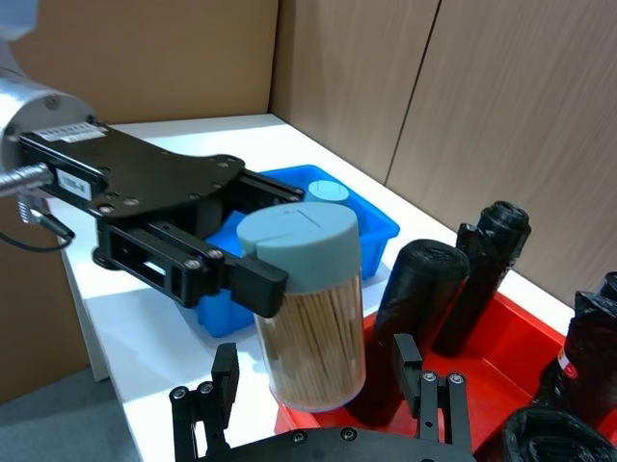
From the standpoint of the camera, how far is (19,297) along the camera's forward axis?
77.0 cm

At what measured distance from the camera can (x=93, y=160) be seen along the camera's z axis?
0.551 ft

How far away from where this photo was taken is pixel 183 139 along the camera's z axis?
71.5 centimetres

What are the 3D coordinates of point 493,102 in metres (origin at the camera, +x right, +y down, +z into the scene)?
(0.248, -0.172, 0.501)

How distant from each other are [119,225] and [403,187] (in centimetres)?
57.5

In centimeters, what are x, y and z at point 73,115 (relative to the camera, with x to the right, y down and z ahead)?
(-12.3, -6.2, 19.9)

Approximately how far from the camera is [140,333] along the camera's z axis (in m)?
0.344

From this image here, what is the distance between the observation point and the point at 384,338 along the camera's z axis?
0.851 ft

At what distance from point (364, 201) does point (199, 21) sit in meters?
0.506

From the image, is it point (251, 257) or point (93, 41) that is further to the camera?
point (93, 41)

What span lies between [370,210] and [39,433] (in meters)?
0.928

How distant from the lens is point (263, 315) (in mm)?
135

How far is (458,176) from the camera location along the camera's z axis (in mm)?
567

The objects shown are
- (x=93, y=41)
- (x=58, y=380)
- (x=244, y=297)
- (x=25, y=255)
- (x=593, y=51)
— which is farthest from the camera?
(x=58, y=380)

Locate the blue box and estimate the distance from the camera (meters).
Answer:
(375,226), 0.457 meters

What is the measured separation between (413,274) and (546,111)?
0.362 m

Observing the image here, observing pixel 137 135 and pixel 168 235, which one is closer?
pixel 168 235

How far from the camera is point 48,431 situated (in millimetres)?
859
